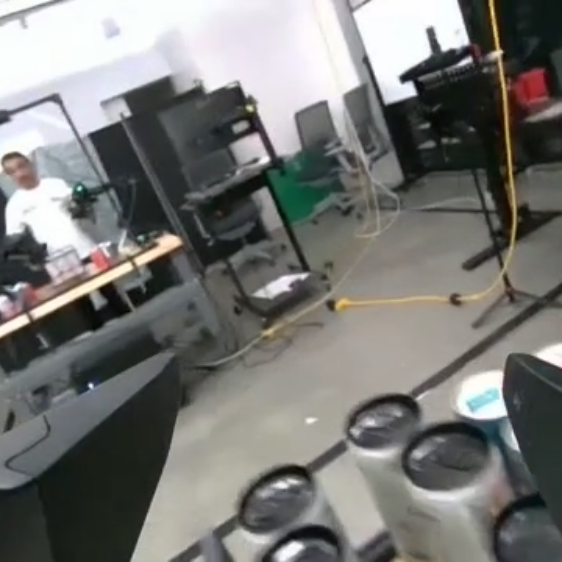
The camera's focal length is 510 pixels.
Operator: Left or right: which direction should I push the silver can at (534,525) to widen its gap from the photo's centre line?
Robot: right
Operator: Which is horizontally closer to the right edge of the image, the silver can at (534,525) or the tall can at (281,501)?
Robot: the silver can
